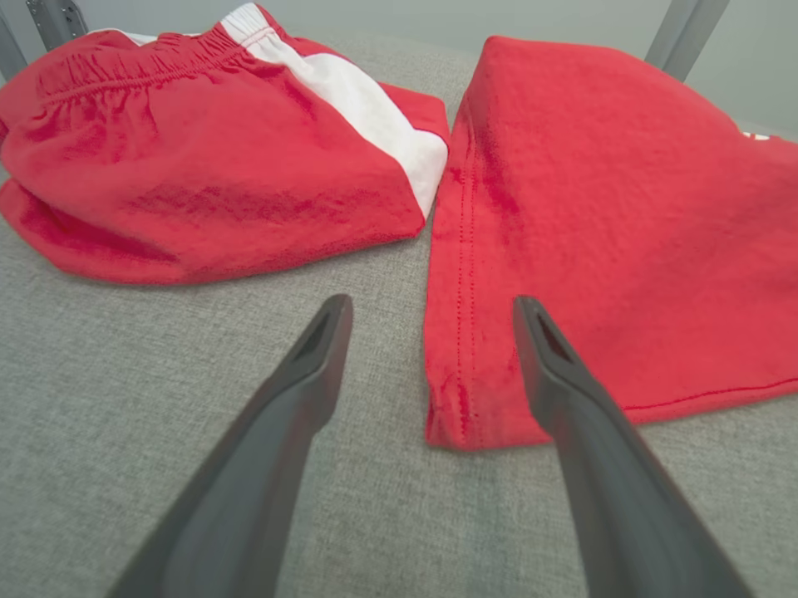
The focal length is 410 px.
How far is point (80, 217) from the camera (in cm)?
13.8
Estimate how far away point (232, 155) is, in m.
0.14
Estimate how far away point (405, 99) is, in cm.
19.6
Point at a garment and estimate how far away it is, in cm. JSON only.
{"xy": [218, 159], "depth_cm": 14.2}
